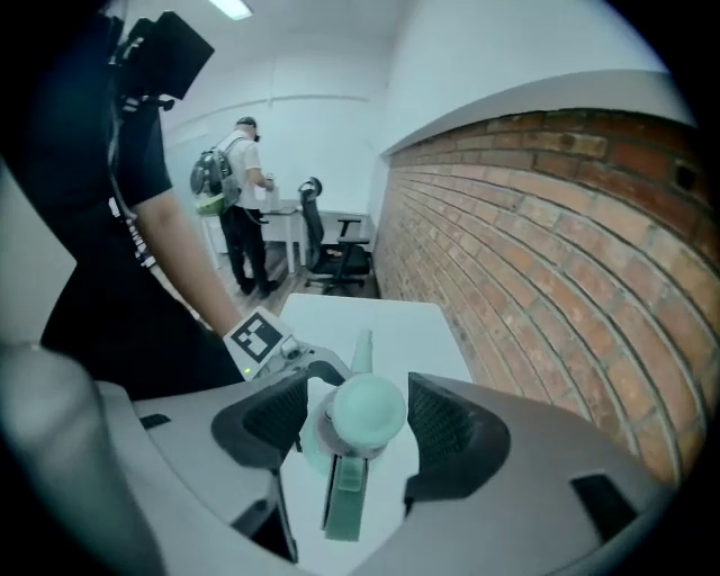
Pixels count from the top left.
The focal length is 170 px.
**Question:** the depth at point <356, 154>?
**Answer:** 1725 mm

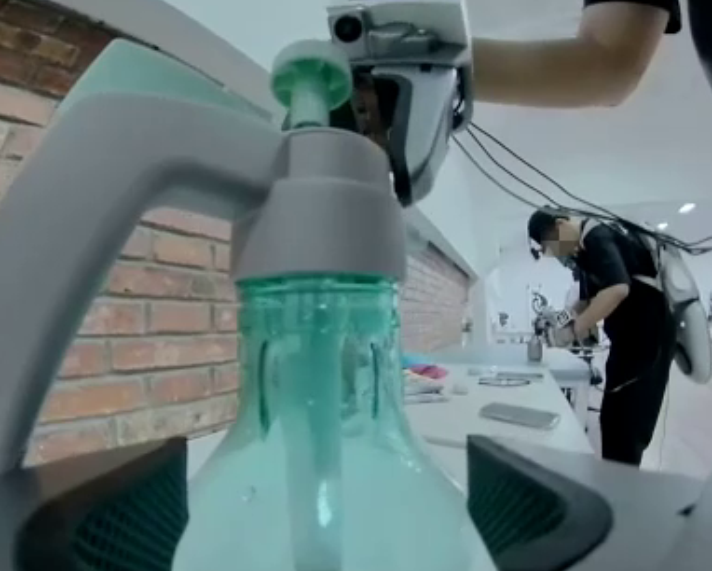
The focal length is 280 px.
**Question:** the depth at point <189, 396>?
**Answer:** 409 mm

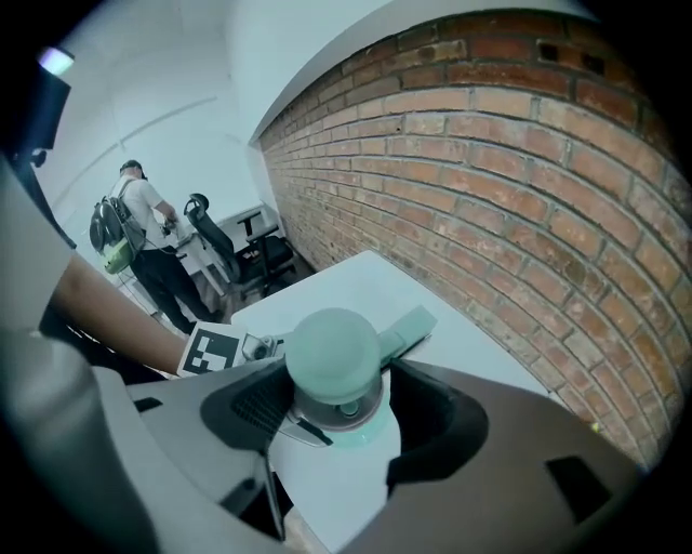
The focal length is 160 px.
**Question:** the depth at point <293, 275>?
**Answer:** 1733 mm

